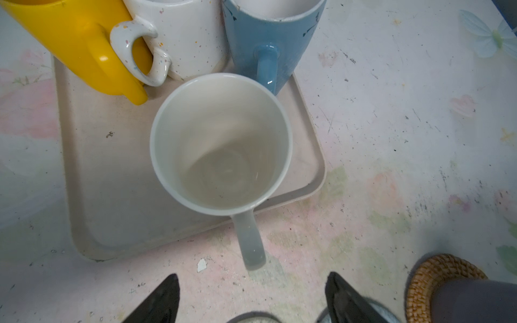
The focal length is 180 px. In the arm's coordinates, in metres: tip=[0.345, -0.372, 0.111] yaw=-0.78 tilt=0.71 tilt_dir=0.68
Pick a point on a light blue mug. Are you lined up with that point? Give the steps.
Light blue mug: at (266, 42)
Spot straight below the gripper: (241, 251)
Error right in the image ≈ 0.014 m
Error up in the image ≈ 0.148 m
Image right, in the arm's axes = (cos(yaw), sin(yaw)) = (cos(-0.78), sin(-0.78)) = (0.711, -0.703)
Image up, in the arm's axes = (-sin(yaw), cos(yaw)) = (0.703, 0.711)
Move = error right * image right + error up * image up = 0.014 * (0.711, -0.703) + 0.148 * (0.703, 0.711) = (0.114, 0.095) m
New position = tip + move = (0.345, -0.372) + (0.114, 0.095) = (0.459, -0.277) m
Length of the move = sqrt(0.114^2 + 0.095^2) = 0.148 m
Lined up (within 0.02 m)? 0.148 >= 0.02, so no
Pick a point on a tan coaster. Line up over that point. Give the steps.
Tan coaster: at (419, 282)
Spot straight below the gripper: (241, 251)
Error right in the image ≈ 0.191 m
Error up in the image ≈ -0.031 m
Image right, in the arm's axes = (cos(yaw), sin(yaw)) = (cos(-0.78), sin(-0.78)) = (0.711, -0.703)
Image up, in the arm's axes = (-sin(yaw), cos(yaw)) = (0.703, 0.711)
Move = error right * image right + error up * image up = 0.191 * (0.711, -0.703) + (-0.031) * (0.703, 0.711) = (0.114, -0.156) m
New position = tip + move = (0.345, -0.372) + (0.114, -0.156) = (0.459, -0.528) m
Length of the move = sqrt(0.114^2 + (-0.156)^2) = 0.193 m
Lined up before the move (within 0.02 m)? 0.193 >= 0.02, so no
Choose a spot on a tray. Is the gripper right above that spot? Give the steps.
Tray: at (112, 223)
Spot straight below the gripper: (241, 251)
Error right in the image ≈ -0.134 m
Error up in the image ≈ 0.028 m
Image right, in the arm's axes = (cos(yaw), sin(yaw)) = (cos(-0.78), sin(-0.78)) = (0.711, -0.703)
Image up, in the arm's axes = (-sin(yaw), cos(yaw)) = (0.703, 0.711)
Move = error right * image right + error up * image up = -0.134 * (0.711, -0.703) + 0.028 * (0.703, 0.711) = (-0.076, 0.114) m
New position = tip + move = (0.345, -0.372) + (-0.076, 0.114) = (0.269, -0.258) m
Length of the move = sqrt((-0.076)^2 + 0.114^2) = 0.137 m
Lined up (within 0.02 m)? 0.137 >= 0.02, so no
